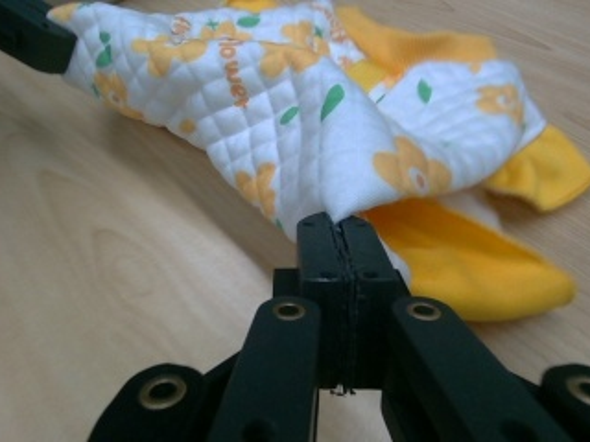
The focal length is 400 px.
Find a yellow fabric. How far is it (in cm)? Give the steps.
Pixel: (548, 174)
Endpoints: (519, 154), (563, 203)
Size in pixels = √((563 - 519)² + (203 - 154)²) = 66 px
Actual size ≈ 2.9 cm
Depth = focal length · actual size / size in pixels = 400 · 2.9 / 66 = 17.6 cm
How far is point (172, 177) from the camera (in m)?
0.20
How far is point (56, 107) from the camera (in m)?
0.24
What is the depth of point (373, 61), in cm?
22.2
